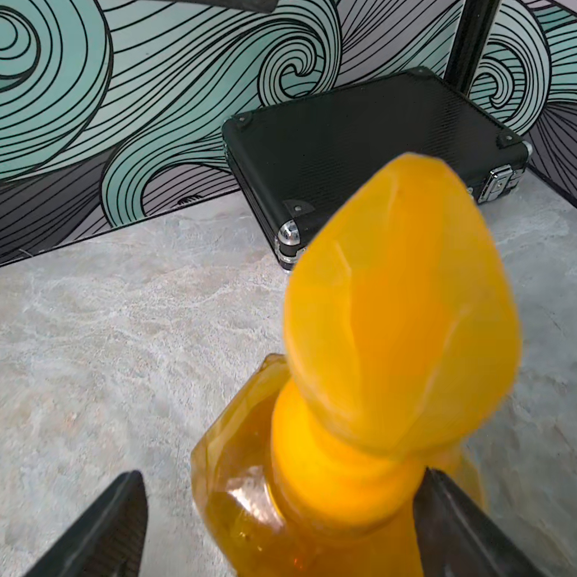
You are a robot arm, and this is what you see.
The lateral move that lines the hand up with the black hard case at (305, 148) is 1.3 inches to the right.
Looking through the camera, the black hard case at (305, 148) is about 16.5 inches away.
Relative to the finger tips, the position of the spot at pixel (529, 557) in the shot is lower.
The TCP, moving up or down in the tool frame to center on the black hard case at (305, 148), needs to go 0.8 inches up.
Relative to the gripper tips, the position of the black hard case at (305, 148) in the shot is higher.
